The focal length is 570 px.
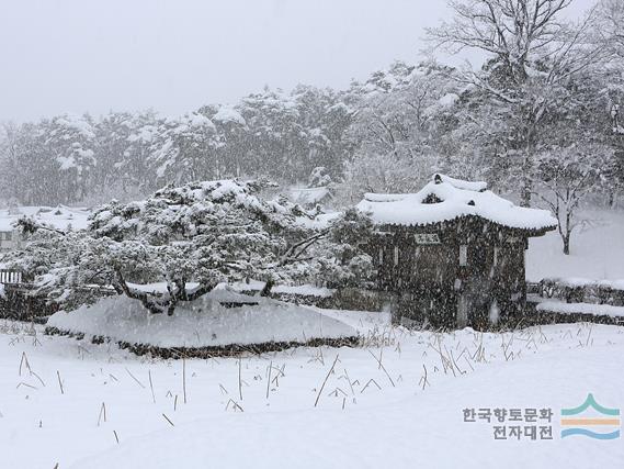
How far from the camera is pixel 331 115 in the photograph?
51033 mm

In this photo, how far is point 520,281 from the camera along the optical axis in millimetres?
17344

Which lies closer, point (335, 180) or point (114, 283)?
point (114, 283)

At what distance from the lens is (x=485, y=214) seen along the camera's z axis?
1462cm

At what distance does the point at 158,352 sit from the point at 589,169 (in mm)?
22854

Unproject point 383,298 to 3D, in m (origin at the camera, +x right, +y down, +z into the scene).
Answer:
(2.23, 1.99, 17.75)

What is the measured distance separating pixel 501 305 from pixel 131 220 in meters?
11.6

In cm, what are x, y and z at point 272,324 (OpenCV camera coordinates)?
(-68, 156, 978)

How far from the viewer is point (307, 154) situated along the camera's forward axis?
171 feet

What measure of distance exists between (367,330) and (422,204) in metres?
4.29

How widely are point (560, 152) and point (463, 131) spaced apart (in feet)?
14.0

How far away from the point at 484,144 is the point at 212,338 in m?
21.0

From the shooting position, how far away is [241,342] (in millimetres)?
9168

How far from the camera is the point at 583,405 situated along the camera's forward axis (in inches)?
165

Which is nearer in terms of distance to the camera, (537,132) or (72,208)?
(537,132)

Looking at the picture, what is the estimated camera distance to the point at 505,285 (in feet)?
55.2

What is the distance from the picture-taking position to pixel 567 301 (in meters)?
16.7

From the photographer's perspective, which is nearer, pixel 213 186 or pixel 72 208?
pixel 213 186

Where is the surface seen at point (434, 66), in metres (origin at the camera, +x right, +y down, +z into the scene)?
(6.03, -8.24, 27.95)

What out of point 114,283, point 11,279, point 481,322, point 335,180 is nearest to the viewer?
point 114,283

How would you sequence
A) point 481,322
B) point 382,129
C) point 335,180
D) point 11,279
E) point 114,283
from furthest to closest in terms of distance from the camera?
1. point 335,180
2. point 382,129
3. point 11,279
4. point 481,322
5. point 114,283

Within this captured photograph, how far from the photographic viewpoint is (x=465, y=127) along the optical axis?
26.4m

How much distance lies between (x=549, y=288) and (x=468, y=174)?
10507 mm
